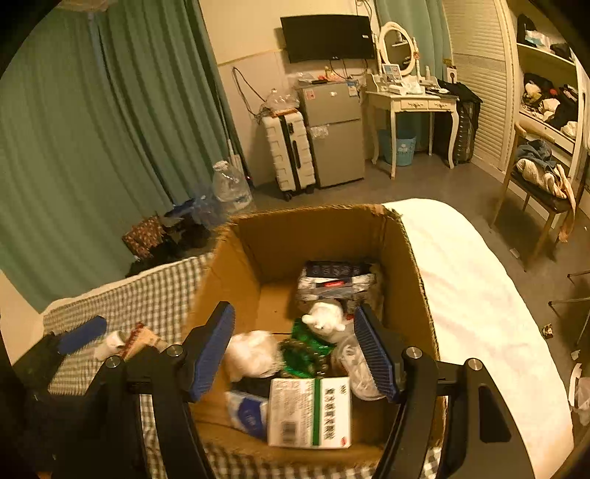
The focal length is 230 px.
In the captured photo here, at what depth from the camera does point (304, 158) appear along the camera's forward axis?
149.4 centimetres

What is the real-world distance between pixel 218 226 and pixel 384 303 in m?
1.446

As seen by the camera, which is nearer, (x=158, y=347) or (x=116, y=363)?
(x=116, y=363)

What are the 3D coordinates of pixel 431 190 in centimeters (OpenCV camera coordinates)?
(102.3, -42.1, 145.2)

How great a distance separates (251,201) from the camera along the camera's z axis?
1581mm

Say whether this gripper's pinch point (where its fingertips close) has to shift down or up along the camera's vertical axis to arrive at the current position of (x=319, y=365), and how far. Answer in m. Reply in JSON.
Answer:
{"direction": "down", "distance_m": 0.111}

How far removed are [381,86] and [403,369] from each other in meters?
1.878

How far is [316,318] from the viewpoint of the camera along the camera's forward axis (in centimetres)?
28.3

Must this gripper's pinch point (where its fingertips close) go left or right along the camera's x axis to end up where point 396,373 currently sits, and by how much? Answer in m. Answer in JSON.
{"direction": "right", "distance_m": 0.033}

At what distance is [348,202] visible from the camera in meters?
1.520

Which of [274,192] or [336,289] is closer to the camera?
[336,289]

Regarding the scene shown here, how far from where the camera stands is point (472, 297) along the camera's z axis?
28.9 centimetres

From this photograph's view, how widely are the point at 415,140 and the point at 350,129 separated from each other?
2.173 feet

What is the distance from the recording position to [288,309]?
35.0cm

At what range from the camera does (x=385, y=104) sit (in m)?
1.304

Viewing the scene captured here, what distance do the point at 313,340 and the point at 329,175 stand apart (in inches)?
59.49

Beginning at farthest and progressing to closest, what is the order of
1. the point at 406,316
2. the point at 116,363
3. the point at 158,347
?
the point at 158,347 → the point at 406,316 → the point at 116,363

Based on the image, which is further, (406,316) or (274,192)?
(274,192)

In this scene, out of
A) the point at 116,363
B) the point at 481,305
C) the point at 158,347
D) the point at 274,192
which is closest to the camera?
the point at 116,363

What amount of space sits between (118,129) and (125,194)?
58.0 centimetres

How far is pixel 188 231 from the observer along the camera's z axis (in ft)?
5.027

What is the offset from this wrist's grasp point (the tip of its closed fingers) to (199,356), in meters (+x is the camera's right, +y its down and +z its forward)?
(-0.036, 0.003, -0.058)

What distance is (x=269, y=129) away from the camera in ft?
4.303

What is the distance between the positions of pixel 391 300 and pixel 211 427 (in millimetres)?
271

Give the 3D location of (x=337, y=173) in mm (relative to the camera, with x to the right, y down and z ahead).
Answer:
(316, -547, 1620)

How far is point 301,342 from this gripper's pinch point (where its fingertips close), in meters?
0.175

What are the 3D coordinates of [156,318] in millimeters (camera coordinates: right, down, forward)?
(-282, 146, 387)
